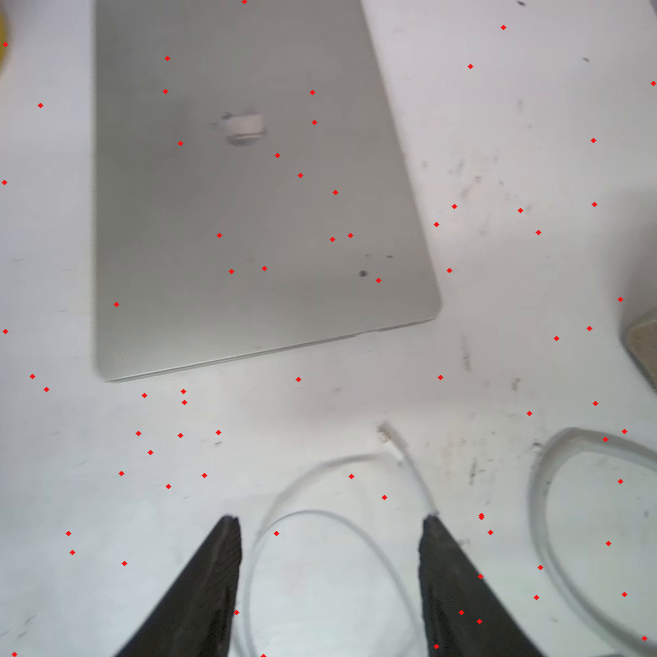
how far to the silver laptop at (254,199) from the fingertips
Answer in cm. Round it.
21 centimeters
